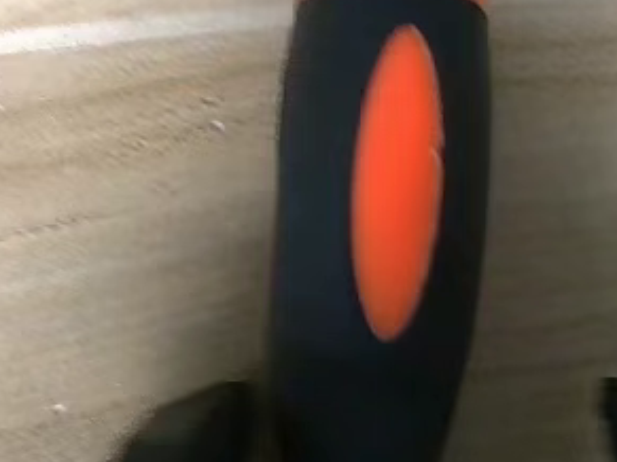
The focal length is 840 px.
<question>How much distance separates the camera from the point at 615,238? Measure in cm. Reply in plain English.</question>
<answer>Looks like 10.9 cm.</answer>
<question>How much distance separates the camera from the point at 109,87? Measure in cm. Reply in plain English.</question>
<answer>Looks like 11.4 cm.</answer>
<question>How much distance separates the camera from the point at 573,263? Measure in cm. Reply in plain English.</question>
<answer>Looks like 10.8 cm.</answer>
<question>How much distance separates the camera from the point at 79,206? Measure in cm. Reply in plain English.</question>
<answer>Looks like 11.1 cm.</answer>
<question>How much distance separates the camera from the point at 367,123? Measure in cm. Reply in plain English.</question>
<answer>Looks like 9.4 cm.</answer>
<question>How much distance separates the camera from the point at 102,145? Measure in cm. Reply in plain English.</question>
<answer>Looks like 11.3 cm.</answer>
